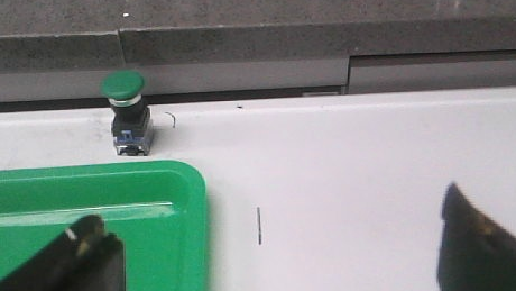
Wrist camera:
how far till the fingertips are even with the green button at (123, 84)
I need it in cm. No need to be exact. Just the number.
37

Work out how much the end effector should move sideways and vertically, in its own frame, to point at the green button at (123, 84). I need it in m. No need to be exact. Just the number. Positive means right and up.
-0.13, -0.09

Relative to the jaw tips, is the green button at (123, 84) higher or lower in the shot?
higher

